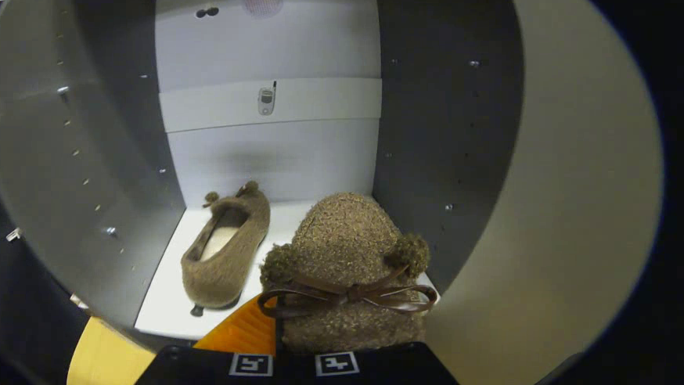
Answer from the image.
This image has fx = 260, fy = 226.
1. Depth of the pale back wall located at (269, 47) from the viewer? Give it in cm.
29.6
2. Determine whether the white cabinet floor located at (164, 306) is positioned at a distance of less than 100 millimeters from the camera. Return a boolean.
false
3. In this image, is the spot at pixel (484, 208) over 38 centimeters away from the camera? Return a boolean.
false
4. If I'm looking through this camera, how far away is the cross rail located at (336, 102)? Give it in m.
0.364
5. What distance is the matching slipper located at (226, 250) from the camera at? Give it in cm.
23.3
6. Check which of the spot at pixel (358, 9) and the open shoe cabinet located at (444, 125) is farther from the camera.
spot at pixel (358, 9)
